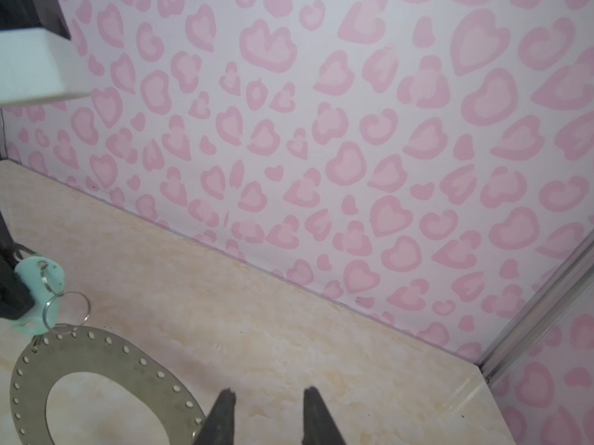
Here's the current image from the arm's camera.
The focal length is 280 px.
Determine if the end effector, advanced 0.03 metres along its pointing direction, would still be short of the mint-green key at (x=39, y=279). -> yes
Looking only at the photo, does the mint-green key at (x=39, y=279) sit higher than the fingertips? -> yes
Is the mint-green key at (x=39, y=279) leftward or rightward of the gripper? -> left
